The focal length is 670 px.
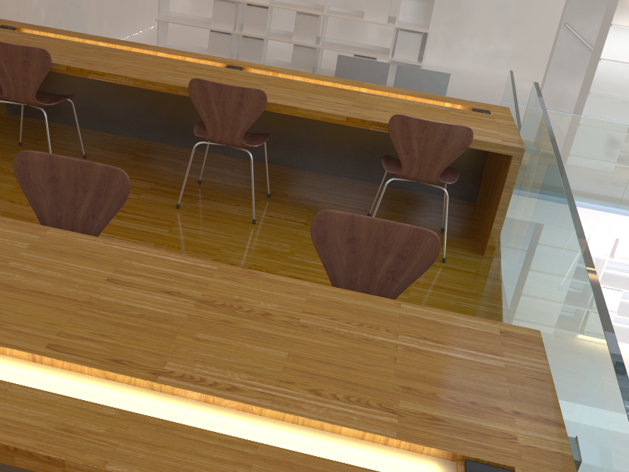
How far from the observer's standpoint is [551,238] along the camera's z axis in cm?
228

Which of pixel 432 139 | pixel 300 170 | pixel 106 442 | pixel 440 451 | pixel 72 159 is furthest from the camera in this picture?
pixel 300 170

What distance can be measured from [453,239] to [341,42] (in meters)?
4.17

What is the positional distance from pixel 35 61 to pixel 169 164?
0.97 meters

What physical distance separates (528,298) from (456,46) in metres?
8.98

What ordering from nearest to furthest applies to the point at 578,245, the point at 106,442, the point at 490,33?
the point at 106,442
the point at 578,245
the point at 490,33

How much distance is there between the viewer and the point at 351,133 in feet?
13.3

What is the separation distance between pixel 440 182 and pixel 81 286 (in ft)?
6.61

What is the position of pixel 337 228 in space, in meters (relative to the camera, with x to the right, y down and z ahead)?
(0.07, -0.02, 2.03)

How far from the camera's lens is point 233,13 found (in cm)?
698

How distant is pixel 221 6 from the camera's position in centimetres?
697

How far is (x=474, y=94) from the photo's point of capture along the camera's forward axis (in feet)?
30.6

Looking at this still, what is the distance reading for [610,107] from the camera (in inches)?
265

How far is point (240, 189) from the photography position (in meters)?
3.79

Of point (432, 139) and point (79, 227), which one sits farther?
point (432, 139)

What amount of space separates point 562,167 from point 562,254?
21.3 inches

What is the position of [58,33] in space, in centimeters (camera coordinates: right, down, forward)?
(-155, -122, 397)

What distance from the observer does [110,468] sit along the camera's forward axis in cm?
115

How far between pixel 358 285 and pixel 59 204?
39.1 inches

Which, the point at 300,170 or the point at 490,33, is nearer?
the point at 300,170

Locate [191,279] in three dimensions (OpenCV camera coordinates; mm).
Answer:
(-317, 111, 1731)

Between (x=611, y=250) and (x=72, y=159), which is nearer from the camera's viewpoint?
(x=72, y=159)

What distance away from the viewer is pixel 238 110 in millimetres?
3187
